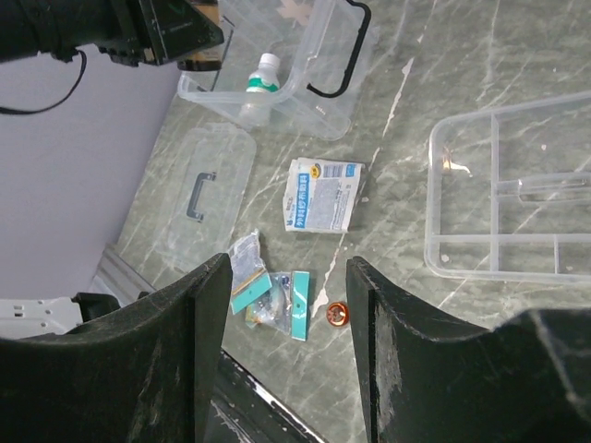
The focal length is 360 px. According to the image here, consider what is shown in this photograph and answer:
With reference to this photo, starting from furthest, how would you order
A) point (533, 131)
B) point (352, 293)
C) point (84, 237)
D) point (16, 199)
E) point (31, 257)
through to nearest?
point (84, 237) > point (31, 257) > point (16, 199) > point (533, 131) > point (352, 293)

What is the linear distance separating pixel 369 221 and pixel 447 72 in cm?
18.3

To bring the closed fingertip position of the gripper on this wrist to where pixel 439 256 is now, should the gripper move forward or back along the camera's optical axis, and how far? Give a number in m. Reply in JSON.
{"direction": "forward", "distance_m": 0.204}

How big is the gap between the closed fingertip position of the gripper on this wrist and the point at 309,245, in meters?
0.30

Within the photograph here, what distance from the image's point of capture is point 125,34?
28.2cm

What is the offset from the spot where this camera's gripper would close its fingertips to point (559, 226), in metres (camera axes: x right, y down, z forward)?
(0.218, -0.010, 0.151)

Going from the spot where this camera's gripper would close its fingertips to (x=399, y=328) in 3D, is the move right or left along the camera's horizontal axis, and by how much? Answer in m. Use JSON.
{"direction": "right", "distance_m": 0.023}

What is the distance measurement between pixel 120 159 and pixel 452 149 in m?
0.62

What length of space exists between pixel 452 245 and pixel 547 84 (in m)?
0.17

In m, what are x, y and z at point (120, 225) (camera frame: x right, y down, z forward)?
(-0.382, 0.014, 0.757)

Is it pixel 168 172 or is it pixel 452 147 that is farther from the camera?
pixel 168 172

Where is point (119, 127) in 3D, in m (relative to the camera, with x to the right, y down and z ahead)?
(-0.356, -0.177, 0.701)

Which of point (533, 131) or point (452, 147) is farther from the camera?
point (452, 147)

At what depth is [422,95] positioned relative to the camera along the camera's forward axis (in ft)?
1.32

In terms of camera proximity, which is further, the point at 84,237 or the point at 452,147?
the point at 84,237

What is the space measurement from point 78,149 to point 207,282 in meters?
0.68

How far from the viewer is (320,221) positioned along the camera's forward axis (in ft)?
1.39

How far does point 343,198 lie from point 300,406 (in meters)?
0.24

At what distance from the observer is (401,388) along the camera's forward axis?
2.83 inches

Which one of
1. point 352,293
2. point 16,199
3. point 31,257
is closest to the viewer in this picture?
point 352,293

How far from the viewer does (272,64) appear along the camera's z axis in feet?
1.72

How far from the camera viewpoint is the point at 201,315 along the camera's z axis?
0.11 m

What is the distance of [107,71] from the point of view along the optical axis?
65.9cm

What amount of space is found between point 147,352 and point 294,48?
0.56 metres

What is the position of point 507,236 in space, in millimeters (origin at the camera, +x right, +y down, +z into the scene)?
(182, 16, 321)

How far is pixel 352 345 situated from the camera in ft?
1.26

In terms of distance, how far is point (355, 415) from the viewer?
1.199 feet
